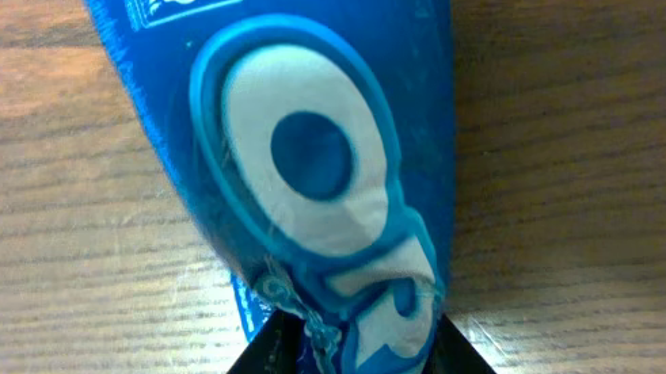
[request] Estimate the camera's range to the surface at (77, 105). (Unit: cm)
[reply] About 9.8 cm
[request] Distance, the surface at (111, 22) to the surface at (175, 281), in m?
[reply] About 0.061 m
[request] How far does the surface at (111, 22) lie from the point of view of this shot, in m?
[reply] About 0.067 m
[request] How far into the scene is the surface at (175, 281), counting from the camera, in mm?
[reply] About 105 mm
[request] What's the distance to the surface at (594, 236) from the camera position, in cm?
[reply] About 8.9 cm
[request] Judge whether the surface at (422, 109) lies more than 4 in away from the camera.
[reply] No
